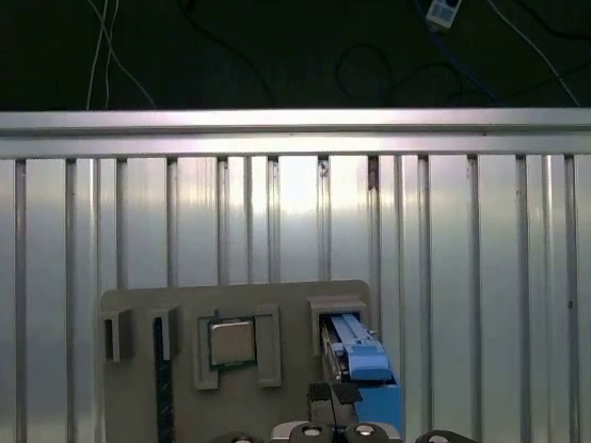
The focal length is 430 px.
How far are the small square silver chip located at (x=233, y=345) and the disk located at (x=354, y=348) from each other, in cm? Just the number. 15.2
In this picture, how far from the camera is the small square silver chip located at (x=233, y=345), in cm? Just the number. 31.1
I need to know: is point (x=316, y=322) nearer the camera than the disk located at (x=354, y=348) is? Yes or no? no
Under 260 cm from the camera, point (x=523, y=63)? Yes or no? yes
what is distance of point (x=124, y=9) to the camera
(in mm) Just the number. 1218
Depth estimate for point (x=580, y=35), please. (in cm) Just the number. 122.0
